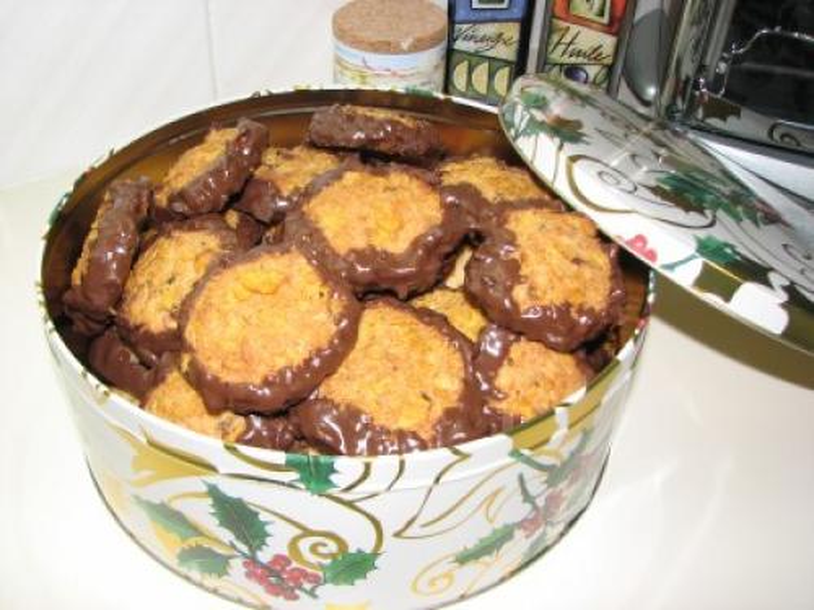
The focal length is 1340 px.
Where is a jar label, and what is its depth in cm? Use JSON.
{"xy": [389, 67], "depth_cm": 66.0}
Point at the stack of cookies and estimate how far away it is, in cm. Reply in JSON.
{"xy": [341, 291], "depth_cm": 45.9}
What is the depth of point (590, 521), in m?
0.518
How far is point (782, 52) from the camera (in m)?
0.655
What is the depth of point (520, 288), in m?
0.463
